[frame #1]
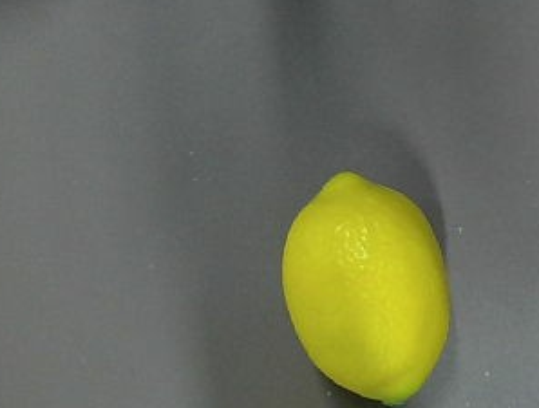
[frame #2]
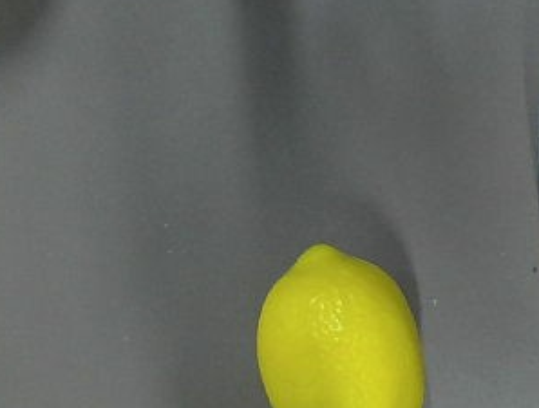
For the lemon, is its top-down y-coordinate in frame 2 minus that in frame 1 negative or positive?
positive

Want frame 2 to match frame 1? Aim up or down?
down

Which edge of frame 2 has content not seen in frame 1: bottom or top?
top

